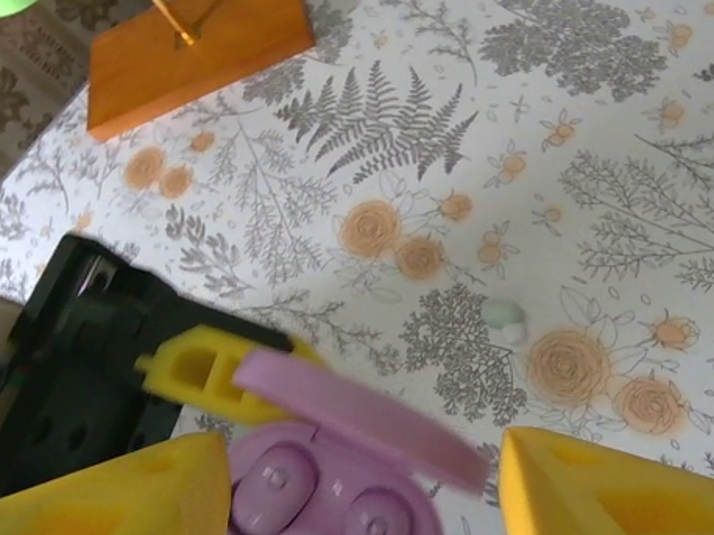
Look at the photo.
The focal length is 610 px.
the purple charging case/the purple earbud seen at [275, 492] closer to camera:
purple charging case
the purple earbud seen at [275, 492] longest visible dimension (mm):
22
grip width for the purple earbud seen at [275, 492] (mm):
15
